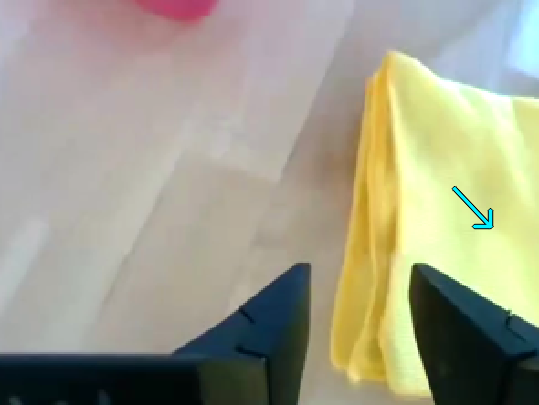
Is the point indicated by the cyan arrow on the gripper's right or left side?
right
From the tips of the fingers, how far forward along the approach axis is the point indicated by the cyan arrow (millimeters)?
70 millimetres
